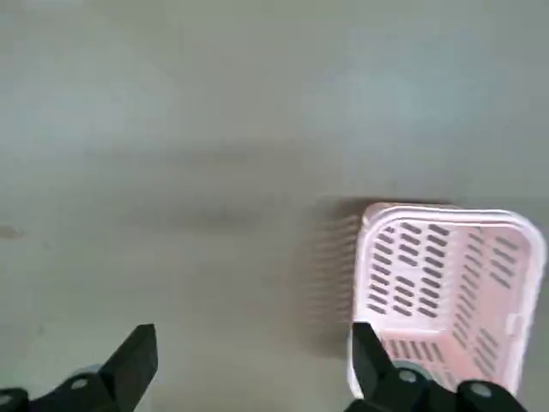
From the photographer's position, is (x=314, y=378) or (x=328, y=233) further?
(x=314, y=378)

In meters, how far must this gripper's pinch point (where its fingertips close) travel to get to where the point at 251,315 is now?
0.46

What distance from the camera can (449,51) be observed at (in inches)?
18.13

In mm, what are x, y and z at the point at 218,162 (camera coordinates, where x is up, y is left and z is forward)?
(72, 92, 537)

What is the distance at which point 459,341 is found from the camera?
514mm

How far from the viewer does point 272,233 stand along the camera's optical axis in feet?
1.82

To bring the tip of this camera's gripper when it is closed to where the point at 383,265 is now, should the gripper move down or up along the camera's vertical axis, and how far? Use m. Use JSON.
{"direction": "down", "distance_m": 0.041}

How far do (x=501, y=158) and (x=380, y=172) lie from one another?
17.4 cm

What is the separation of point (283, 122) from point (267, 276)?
0.853 ft

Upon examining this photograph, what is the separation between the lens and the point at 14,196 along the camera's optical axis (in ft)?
1.95

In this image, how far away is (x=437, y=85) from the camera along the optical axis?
47.3 cm

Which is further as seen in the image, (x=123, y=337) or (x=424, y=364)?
(x=123, y=337)

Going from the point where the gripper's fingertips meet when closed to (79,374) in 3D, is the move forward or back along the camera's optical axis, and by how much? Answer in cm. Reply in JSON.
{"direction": "back", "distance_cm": 5.5}

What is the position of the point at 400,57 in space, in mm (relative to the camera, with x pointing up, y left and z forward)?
(213, -177, 470)

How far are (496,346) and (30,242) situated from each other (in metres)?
0.77

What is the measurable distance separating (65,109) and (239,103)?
29.5 cm

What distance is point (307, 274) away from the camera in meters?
0.56

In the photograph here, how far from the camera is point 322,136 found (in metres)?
0.51

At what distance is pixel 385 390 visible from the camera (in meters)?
0.09

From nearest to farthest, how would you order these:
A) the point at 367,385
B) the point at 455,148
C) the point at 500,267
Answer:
1. the point at 367,385
2. the point at 500,267
3. the point at 455,148

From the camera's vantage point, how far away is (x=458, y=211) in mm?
367

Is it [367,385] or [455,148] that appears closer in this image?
[367,385]

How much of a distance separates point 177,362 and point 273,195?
384 mm

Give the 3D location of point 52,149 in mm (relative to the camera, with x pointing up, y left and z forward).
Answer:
(99, 382, 565)

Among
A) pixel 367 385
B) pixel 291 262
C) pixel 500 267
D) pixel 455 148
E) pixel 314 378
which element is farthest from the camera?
pixel 314 378

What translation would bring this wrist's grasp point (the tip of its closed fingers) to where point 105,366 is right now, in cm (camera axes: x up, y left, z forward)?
(0.2, 4.8, -4.7)

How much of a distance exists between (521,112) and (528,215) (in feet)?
0.50
